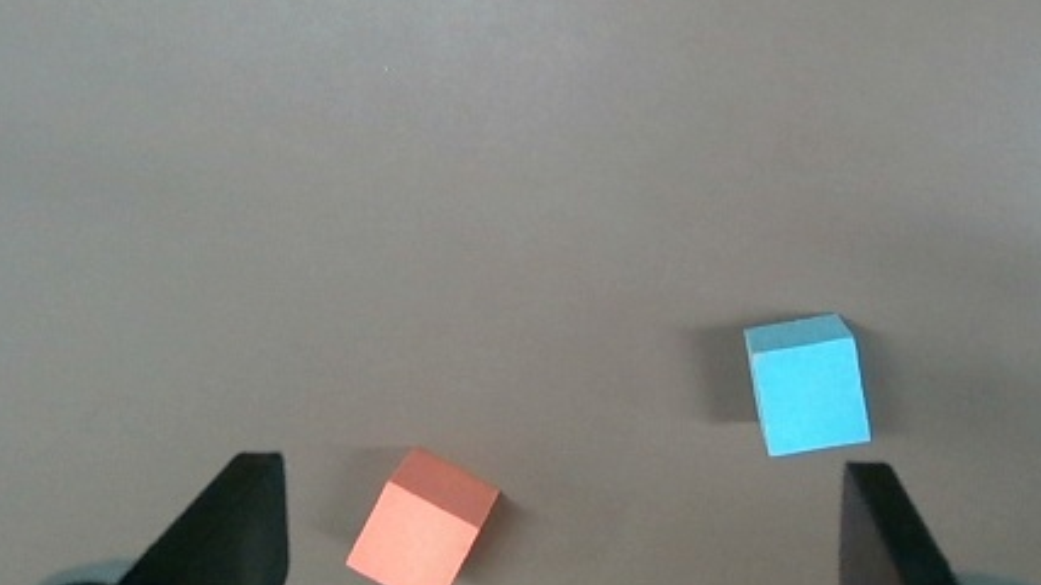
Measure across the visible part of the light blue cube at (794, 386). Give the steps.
Physical size ≈ 6.1 cm
Opposite edges: (754, 393), (860, 376)
Size in the image = √((860 − 754)² + (393 − 376)²) = 107 px
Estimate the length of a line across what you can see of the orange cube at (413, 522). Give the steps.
Physical size ≈ 6.1 cm
Opposite edges: (375, 503), (466, 550)
Size in the image = √((466 − 375)² + (550 − 503)²) = 102 px
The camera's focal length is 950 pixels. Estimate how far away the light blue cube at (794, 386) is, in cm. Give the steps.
Depth = focal length × physical size ÷ size in the image = 950 × 6.1 ÷ 107 = 54.2 cm
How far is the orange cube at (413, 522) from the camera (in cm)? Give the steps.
Depth = focal length × physical size ÷ size in the image = 950 × 6.1 ÷ 102 = 56.8 cm
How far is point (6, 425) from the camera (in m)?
0.632
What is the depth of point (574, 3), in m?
0.591
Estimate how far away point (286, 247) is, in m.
0.613
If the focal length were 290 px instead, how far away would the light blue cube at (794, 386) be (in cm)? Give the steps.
Depth = focal length × physical size ÷ size in the image = 290 × 6.1 ÷ 107 = 16.5 cm
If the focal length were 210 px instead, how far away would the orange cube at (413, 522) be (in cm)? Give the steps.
Depth = focal length × physical size ÷ size in the image = 210 × 6.1 ÷ 102 = 12.6 cm
